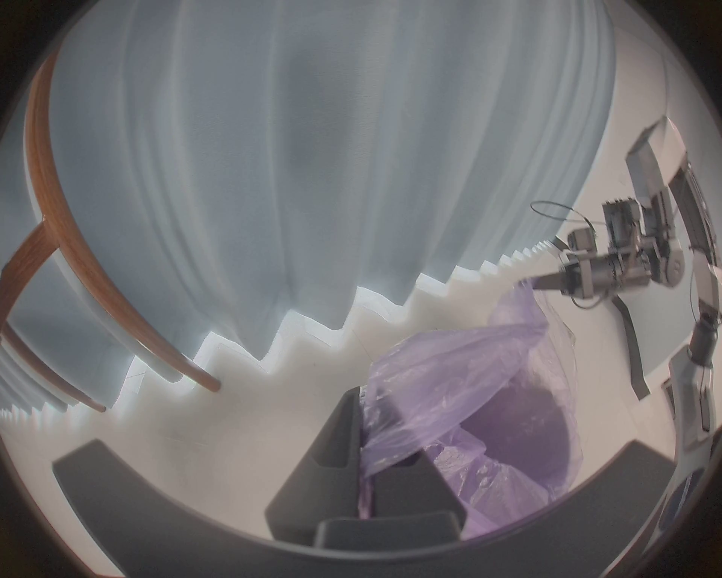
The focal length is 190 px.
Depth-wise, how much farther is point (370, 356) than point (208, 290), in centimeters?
20.4 centimeters

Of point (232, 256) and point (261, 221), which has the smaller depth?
point (232, 256)

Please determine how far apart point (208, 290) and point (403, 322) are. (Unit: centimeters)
48.3 centimeters

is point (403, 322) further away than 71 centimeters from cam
no

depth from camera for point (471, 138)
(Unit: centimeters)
24.0 centimeters

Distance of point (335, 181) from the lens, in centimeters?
22.9 centimeters

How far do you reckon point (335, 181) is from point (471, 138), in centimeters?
23.8 centimeters

